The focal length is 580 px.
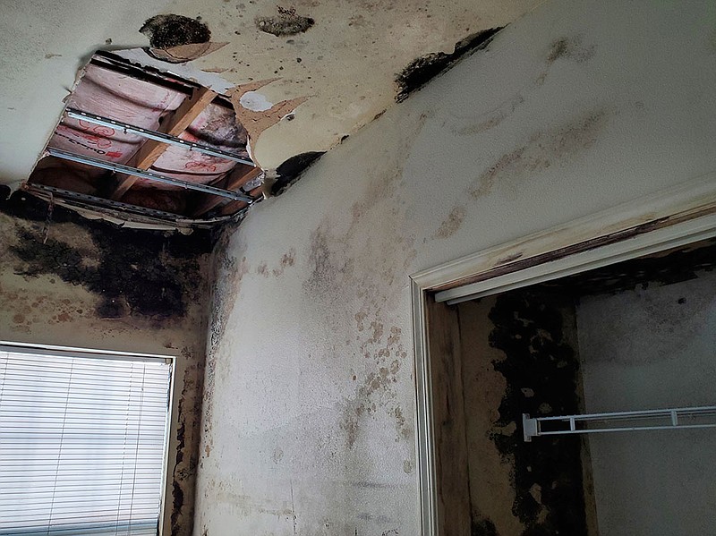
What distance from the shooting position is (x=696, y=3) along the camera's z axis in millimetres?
1289

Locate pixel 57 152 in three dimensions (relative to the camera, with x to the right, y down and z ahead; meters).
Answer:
(-1.33, -0.51, 2.57)

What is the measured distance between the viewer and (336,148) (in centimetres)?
247

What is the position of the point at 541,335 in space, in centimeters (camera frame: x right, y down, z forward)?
(72, 26, 227)

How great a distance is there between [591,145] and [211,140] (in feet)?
5.95

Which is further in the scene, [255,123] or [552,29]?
[255,123]

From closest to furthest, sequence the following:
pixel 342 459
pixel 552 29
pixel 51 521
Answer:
pixel 552 29, pixel 342 459, pixel 51 521

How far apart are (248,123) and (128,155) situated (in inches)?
36.4

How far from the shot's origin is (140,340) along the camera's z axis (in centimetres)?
313

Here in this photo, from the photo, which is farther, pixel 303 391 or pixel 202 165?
pixel 202 165

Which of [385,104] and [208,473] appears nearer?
[385,104]

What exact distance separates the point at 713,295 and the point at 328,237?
144 centimetres

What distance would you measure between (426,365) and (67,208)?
2.28 meters

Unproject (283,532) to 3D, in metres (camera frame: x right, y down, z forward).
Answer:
(-0.29, 1.04, 2.28)

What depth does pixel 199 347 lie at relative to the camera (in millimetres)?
3307

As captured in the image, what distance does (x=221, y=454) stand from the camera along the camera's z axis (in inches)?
114

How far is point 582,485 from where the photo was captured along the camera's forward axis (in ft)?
7.17

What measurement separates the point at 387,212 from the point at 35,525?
86.5 inches

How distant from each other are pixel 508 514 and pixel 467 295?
738mm

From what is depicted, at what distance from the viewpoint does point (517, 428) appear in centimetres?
204

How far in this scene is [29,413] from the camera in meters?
2.78

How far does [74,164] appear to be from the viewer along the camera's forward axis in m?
3.07

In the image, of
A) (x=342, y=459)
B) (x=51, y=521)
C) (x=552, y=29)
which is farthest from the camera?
(x=51, y=521)
